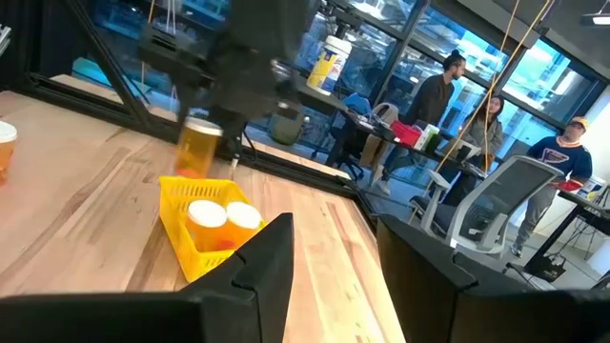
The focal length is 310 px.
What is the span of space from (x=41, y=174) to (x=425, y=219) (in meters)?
1.926

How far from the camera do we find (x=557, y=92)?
152.18 inches

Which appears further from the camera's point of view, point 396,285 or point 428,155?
point 428,155

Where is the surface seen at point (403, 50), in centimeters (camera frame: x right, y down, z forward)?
(104.8, -138.7, 349.0)

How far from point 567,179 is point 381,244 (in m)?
3.612

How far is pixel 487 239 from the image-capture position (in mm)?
1883

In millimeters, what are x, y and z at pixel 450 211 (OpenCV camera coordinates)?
(908, 262, 2008)

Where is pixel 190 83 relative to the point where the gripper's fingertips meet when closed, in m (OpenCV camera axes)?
(-0.133, -0.108, 0.201)

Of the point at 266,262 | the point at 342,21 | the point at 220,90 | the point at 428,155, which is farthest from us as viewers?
the point at 428,155

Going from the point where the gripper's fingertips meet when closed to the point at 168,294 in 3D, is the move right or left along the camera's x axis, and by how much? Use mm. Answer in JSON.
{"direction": "left", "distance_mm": 27}

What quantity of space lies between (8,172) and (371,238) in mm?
573

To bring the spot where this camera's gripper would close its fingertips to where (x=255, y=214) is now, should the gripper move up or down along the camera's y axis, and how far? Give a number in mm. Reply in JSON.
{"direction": "down", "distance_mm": 36}

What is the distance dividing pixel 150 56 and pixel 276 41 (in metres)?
0.125

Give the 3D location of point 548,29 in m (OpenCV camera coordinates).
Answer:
(2.742, -1.655, 3.527)

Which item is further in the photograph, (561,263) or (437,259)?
(561,263)

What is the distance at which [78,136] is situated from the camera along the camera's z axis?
19.94 inches

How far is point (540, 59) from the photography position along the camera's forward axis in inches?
144.91

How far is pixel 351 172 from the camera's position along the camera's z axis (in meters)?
3.703

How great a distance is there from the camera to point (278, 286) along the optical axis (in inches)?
3.09

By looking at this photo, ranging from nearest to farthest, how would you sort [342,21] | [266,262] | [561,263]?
1. [266,262]
2. [342,21]
3. [561,263]

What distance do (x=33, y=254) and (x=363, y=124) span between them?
2361 mm

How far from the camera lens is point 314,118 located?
3.584m

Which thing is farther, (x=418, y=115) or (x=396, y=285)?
(x=418, y=115)

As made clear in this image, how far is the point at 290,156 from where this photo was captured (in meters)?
0.846

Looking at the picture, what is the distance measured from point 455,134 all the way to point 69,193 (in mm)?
3029

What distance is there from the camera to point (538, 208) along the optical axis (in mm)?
2857

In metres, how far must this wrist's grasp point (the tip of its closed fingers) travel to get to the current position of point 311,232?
0.456
